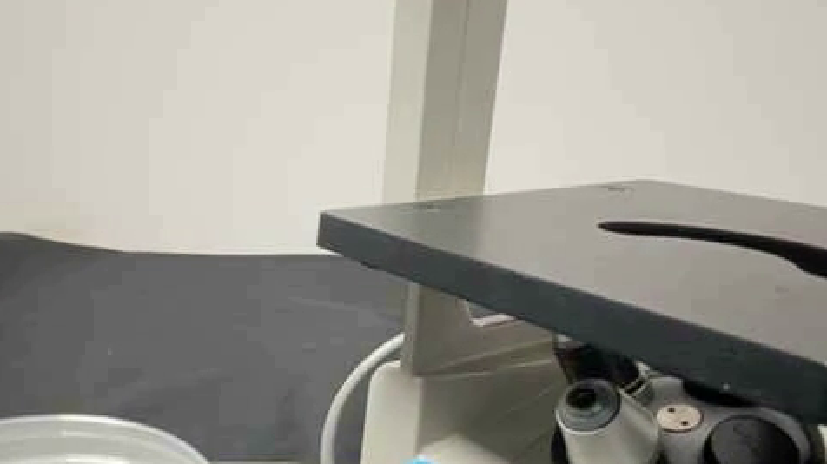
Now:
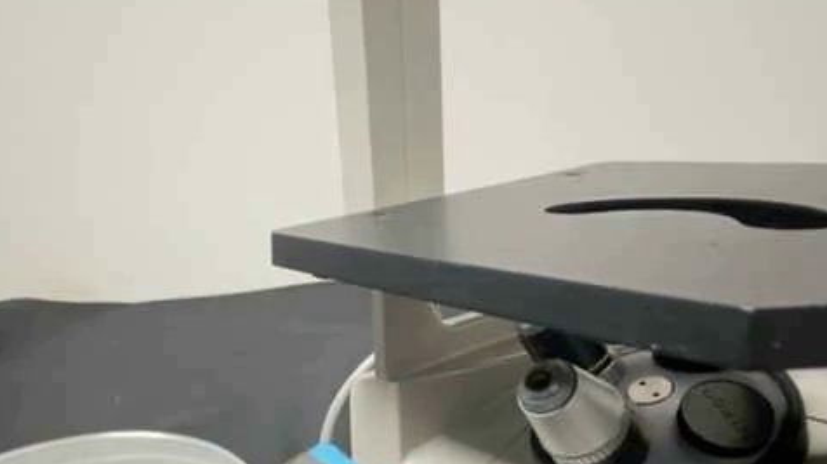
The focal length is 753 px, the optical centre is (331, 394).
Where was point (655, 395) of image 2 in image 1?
[684, 424]
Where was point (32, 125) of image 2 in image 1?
[43, 57]
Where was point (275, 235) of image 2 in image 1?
[325, 216]
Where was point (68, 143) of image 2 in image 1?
[79, 80]
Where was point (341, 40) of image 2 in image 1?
[404, 22]
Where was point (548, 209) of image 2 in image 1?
[602, 225]
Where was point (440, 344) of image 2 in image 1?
[466, 343]
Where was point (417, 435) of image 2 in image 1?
[434, 431]
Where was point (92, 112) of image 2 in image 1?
[108, 51]
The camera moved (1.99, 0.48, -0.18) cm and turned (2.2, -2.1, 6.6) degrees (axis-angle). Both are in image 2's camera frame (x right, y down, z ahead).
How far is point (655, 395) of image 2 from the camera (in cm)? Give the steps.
Same point in image 1: (684, 424)
Lens distortion: small
With the camera's turn undone = (684, 424) rotated by (-2.2, 2.1, -6.6) degrees = (722, 411)
Shift in x = 722 - 655 = 67 px
Pixels from centre = 722 - 331 = 391 px
Depth = (focal length * move right - pixels from centre * move ahead) / shift = (753 * 1.99 - 391 * (-0.18)) / 67 = (1498.47 - (-70.38)) / 67 = 1568.85 / 67 = 23.4 cm
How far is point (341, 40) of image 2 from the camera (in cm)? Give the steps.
Same point in image 1: (404, 22)
Lens distortion: small
With the camera's turn undone = (404, 22) rotated by (-2.2, 2.1, -6.6) degrees = (389, 49)
Shift in x = 389 - 341 = 48 px
Pixels from centre = 389 - 331 = 58 px
Depth = (focal length * move right - pixels from centre * move ahead) / shift = (753 * 1.99 - 58 * (-0.18)) / 48 = (1498.47 - (-10.44)) / 48 = 1508.91 / 48 = 31.4 cm
